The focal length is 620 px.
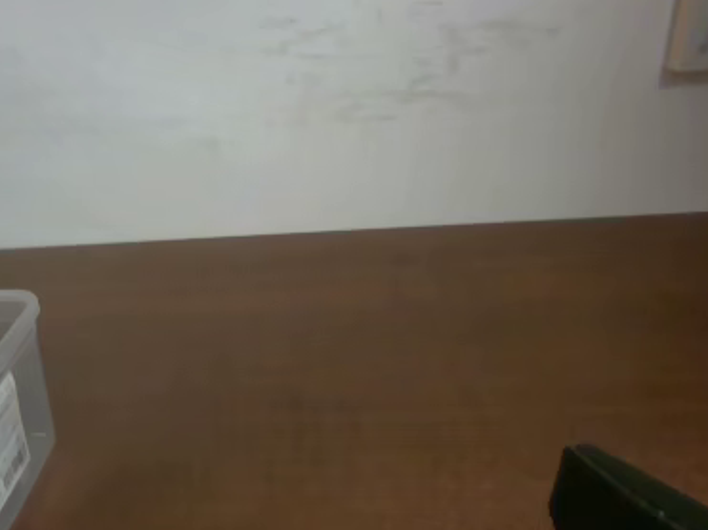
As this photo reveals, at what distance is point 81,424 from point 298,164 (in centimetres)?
32.2

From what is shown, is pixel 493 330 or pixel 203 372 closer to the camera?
pixel 203 372

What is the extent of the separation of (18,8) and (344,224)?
1.192ft

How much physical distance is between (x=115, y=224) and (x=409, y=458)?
397mm

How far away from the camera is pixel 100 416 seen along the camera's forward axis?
1.236 feet

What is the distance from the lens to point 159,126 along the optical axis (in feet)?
1.847

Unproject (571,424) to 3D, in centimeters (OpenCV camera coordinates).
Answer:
(12.4, 9.2, 38.5)

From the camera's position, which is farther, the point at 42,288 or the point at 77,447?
the point at 42,288

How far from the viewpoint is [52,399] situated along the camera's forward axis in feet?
1.282

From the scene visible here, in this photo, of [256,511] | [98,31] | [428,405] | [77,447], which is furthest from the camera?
[98,31]

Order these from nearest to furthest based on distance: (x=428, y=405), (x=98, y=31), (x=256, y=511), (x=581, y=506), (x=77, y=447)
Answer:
(x=581, y=506) → (x=256, y=511) → (x=77, y=447) → (x=428, y=405) → (x=98, y=31)

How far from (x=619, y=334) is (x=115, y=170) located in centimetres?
45.3

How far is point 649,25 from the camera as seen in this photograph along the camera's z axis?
57.1 centimetres

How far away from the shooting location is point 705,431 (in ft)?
1.255

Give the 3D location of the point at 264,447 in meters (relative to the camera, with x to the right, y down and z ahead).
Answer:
(-0.053, 0.106, 0.359)

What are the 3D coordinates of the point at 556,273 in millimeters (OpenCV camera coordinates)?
(166, 7, 552)

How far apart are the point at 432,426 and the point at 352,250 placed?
0.793 feet

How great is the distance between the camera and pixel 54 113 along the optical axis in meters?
0.546

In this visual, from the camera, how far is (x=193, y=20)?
524 mm

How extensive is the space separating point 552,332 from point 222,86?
1.132 feet

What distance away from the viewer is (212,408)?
386 mm

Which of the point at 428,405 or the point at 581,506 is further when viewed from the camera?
the point at 428,405

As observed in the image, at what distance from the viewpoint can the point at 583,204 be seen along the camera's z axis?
2.118 ft
